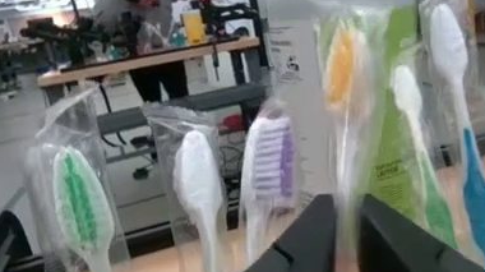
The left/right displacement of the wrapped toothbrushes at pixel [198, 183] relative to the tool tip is 0.05 m to the left.
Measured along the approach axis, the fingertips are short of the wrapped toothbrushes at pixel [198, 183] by 0.03 m.
